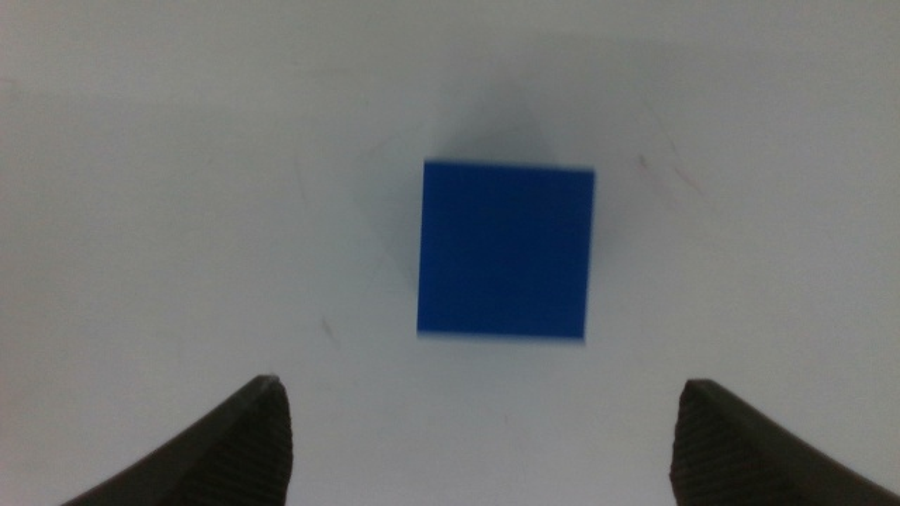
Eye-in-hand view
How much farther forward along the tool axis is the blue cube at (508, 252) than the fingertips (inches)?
2.9 in.
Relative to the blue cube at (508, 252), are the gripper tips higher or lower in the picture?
Lower.
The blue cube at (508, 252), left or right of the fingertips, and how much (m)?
Right 0.011 m.
